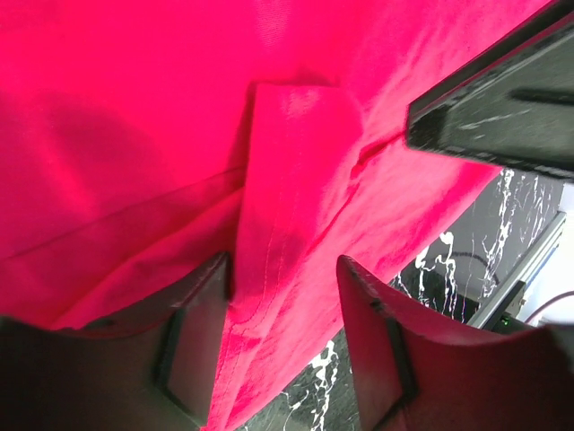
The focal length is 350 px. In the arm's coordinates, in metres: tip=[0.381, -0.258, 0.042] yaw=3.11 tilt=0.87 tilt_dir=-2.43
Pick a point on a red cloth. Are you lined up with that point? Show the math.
Red cloth: pixel (176, 132)
Where the gripper would land if it went straight down: (279, 261)
Offset right in the image ≈ -0.035 m
Offset up in the image ≈ 0.054 m
Image right, in the arm's axes = (cos(yaw), sin(yaw)) = (cos(3.11), sin(3.11)) = (-1.000, 0.032)
Image up, in the arm's axes = (-sin(yaw), cos(yaw)) = (-0.032, -1.000)
Move = offset right × image right + offset up × image up = -0.035 × (-1.000, 0.032) + 0.054 × (-0.032, -1.000) = (0.033, -0.055) m
New position = tip + move = (0.381, -0.258) + (0.033, -0.055) = (0.414, -0.313) m
Distance to move = √(0.033² + (-0.055)²) = 0.064 m
Lined up (within 0.02 m)? 0.064 ≥ 0.02, so no
